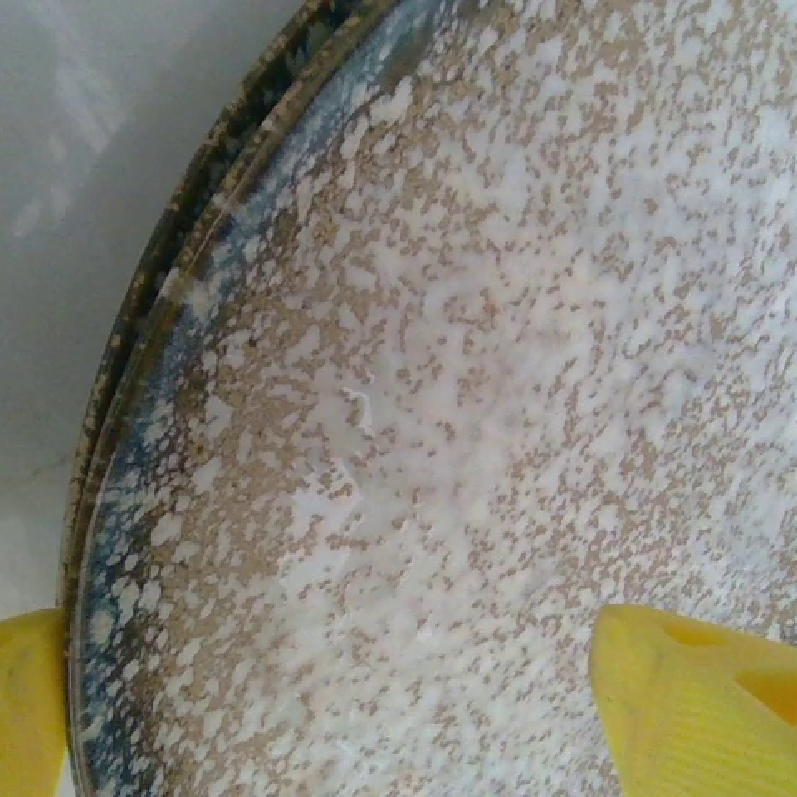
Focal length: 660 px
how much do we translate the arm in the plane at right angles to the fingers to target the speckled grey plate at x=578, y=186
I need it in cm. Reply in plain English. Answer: That's 4.3 cm to the right and 5.6 cm up.
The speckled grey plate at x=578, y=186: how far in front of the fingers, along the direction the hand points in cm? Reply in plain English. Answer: 5.1 cm along the approach axis.
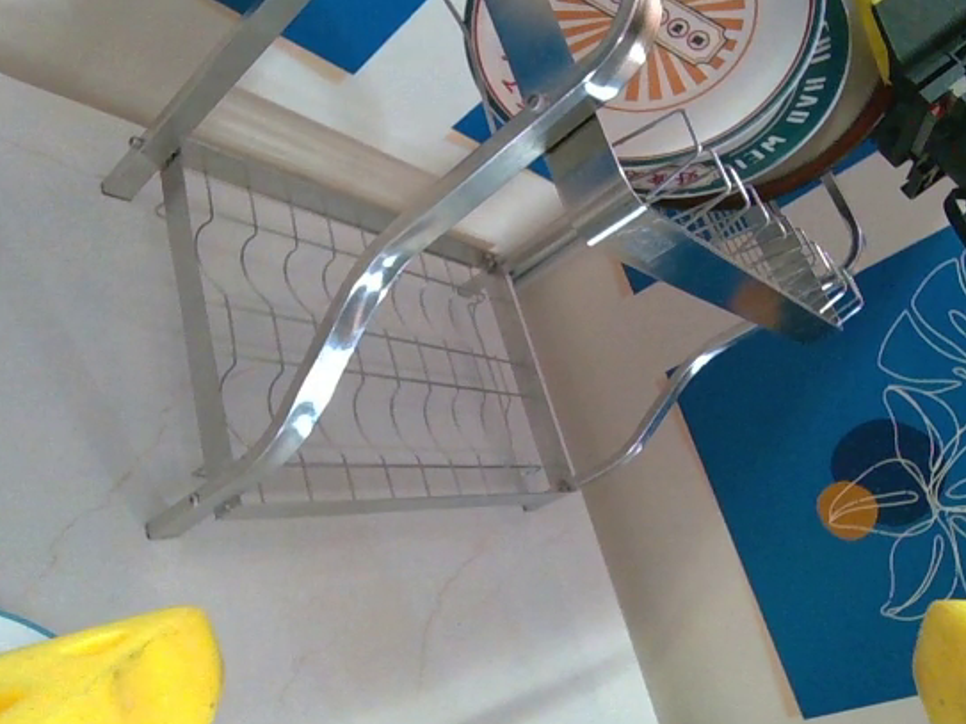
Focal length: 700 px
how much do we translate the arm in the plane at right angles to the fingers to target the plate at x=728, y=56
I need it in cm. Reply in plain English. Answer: That's 8.3 cm to the right and 6.7 cm up.
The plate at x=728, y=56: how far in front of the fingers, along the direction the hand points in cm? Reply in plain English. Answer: 31.2 cm along the approach axis.
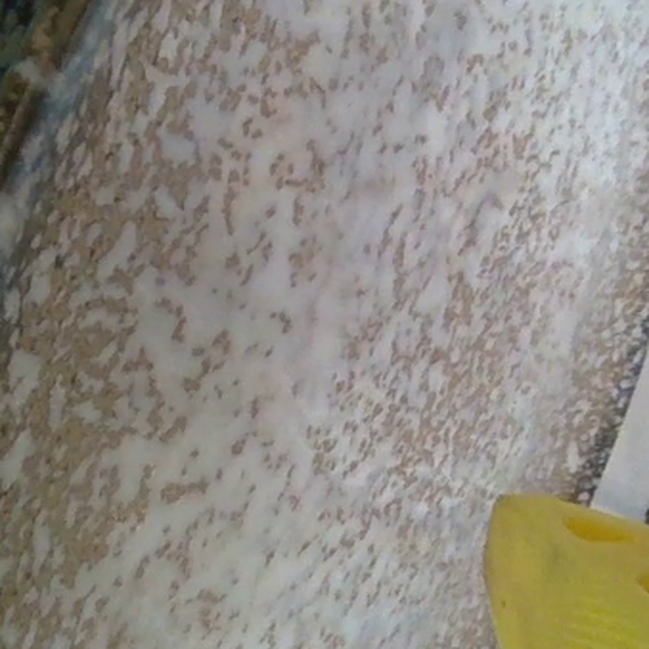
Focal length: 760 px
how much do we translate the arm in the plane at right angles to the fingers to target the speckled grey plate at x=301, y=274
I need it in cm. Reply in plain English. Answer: That's 1.3 cm to the right and 1.1 cm up.
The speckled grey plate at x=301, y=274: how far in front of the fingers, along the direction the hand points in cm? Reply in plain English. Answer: 5.0 cm along the approach axis.
